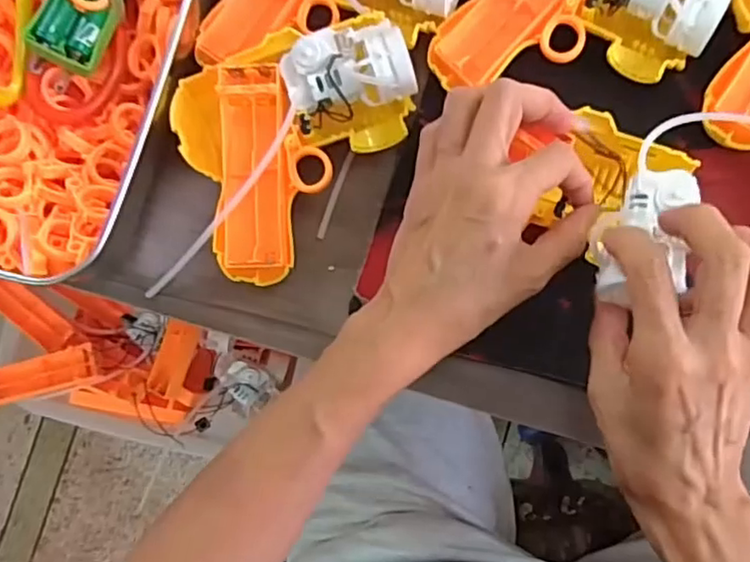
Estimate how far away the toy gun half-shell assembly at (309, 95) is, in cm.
34.2
